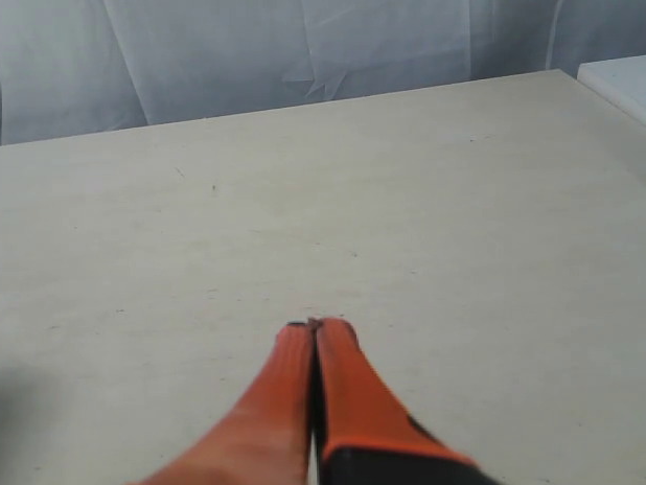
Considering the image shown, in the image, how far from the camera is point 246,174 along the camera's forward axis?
1.742 feet

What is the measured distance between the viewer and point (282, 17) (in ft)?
2.150

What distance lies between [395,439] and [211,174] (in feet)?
1.618

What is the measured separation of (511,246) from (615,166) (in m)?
0.155

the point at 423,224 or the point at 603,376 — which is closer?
the point at 603,376

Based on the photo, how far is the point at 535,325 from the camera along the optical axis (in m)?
0.336

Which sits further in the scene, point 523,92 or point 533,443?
point 523,92

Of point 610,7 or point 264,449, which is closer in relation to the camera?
point 264,449

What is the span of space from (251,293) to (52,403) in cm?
14.4

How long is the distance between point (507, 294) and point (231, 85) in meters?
0.497

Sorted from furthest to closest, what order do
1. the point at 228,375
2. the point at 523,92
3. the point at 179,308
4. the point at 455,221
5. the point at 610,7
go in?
the point at 610,7, the point at 523,92, the point at 455,221, the point at 179,308, the point at 228,375

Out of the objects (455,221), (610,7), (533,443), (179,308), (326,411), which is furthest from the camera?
(610,7)

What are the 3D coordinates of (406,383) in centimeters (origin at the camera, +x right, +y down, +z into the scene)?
(5.0, 8.4, 31.3)

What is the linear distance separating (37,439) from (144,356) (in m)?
0.074

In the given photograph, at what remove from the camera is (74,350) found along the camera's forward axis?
362 millimetres

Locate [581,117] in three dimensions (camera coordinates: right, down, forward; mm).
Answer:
(275, -133, 549)

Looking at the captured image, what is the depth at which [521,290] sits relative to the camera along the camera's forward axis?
362 mm

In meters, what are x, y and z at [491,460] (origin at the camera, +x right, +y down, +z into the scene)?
(0.086, 0.111, 0.272)

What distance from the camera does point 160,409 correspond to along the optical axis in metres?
0.316

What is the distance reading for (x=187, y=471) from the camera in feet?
0.207

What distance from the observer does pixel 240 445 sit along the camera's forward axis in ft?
0.230

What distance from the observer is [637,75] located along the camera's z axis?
59.1 centimetres

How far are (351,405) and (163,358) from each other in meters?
0.293
